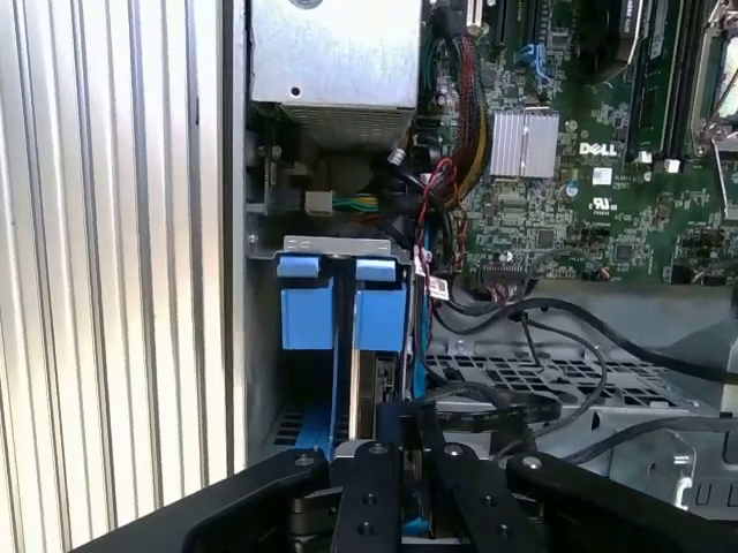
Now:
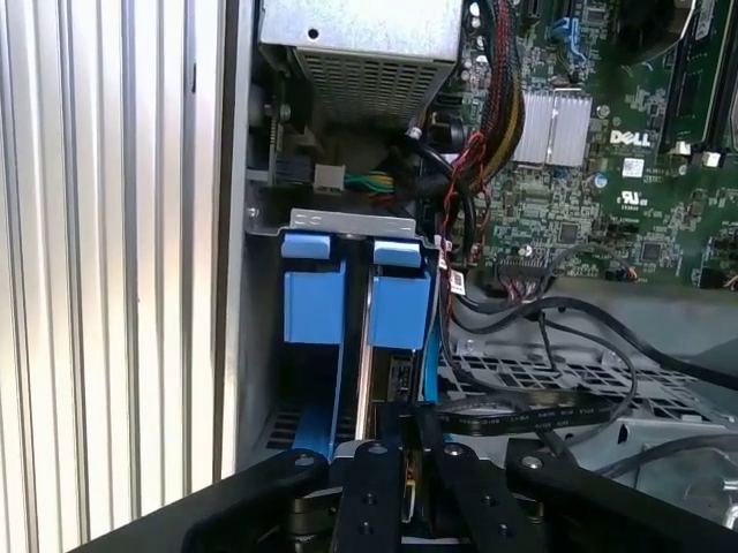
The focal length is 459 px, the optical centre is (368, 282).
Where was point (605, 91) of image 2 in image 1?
[573, 107]
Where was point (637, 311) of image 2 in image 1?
[614, 308]
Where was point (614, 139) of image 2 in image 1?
[583, 151]
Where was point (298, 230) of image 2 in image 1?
[290, 254]
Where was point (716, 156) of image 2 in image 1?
[676, 162]
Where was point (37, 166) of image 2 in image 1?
[60, 198]
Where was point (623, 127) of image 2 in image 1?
[590, 139]
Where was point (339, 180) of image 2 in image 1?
[328, 204]
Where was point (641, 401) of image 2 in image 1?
[614, 391]
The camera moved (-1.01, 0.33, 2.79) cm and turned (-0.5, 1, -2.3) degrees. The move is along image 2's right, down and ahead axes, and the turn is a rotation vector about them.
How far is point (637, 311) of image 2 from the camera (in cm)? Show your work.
Same point in image 1: (614, 308)
Lens distortion: small
With the camera's turn undone = (614, 308) rotated by (0.5, -1, 2.3) degrees = (603, 313)
Disparity in x = 603 - 637 = -34 px
Pixels from centre = 603 - 368 = 235 px
Depth = (focal length * move right - pixels from centre * move ahead) / disparity = (459 * (-1.01) - 235 * 2.79) / (-34) = (-463.59 - 655.65) / (-34) = -1119.24 / (-34) = 32.9 cm
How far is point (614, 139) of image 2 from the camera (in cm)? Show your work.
Same point in image 1: (583, 151)
Lens distortion: small
With the camera's turn undone = (583, 151) rotated by (0.5, -1, 2.3) degrees = (579, 156)
Disparity in x = 579 - 614 = -35 px
Pixels from centre = 579 - 368 = 211 px
Depth = (focal length * move right - pixels from centre * move ahead) / disparity = (459 * (-1.01) - 211 * 2.79) / (-35) = (-463.59 - 588.69) / (-35) = -1052.28 / (-35) = 30.1 cm
